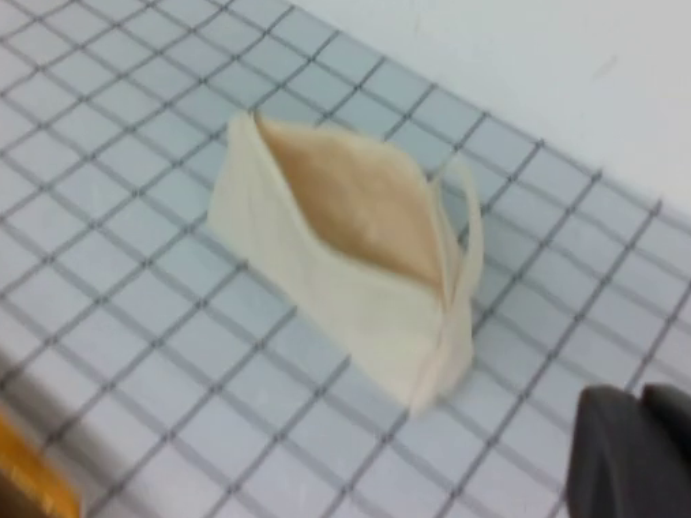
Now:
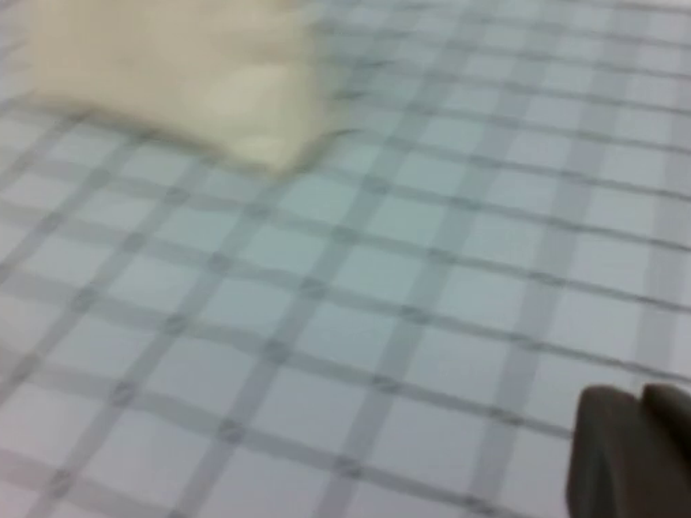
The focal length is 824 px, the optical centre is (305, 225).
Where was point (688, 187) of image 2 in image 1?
out of view
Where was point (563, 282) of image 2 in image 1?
out of view
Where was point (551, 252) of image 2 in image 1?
out of view
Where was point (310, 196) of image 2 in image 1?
[432, 437]
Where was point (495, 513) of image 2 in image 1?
out of view
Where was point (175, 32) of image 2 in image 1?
[360, 287]
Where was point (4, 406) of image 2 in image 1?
out of view
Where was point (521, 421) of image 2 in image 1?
out of view
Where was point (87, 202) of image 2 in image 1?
[242, 377]
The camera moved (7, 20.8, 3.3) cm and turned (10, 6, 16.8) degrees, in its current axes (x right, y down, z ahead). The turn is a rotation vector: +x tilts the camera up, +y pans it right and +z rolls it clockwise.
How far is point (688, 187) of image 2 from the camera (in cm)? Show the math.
Same point in image 1: out of view, so can't triangulate
Depth by eye ≈ 44.2 cm
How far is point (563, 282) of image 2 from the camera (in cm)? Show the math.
Same point in image 1: out of view, so can't triangulate
Depth by eye ≈ 38.9 cm
